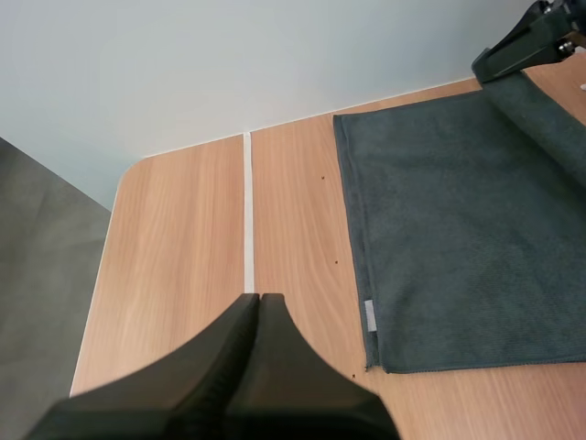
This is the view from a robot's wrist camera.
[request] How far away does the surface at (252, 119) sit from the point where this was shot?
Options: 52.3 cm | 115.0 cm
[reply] 52.3 cm
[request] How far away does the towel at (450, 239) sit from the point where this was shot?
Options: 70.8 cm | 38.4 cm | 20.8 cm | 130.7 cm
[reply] 38.4 cm
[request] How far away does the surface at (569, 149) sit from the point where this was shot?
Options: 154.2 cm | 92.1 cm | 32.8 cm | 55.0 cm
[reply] 32.8 cm
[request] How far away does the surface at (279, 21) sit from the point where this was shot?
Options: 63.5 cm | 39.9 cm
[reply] 39.9 cm
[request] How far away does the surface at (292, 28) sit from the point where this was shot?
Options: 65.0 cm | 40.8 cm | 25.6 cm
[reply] 40.8 cm
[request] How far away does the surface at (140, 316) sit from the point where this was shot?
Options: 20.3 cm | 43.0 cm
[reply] 43.0 cm
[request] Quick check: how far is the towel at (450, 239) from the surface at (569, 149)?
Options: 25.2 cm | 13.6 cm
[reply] 13.6 cm
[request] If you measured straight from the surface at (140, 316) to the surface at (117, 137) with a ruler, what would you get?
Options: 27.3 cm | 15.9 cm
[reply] 27.3 cm
